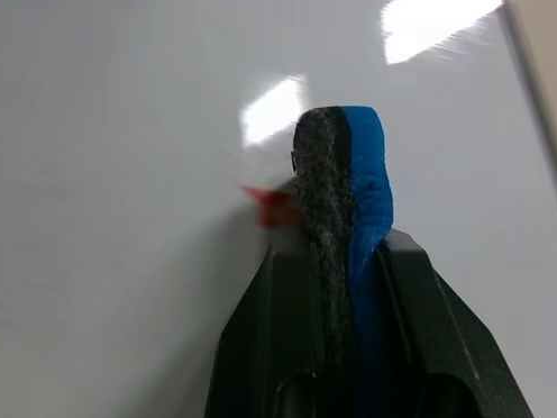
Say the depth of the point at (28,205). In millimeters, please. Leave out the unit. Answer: 106
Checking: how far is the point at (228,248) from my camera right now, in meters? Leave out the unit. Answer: 0.113
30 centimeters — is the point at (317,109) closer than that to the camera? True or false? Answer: True
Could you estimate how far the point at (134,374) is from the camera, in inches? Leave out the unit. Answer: 3.9
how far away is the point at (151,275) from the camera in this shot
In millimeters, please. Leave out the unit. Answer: 107
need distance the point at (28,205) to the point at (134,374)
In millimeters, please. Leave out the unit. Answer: 47
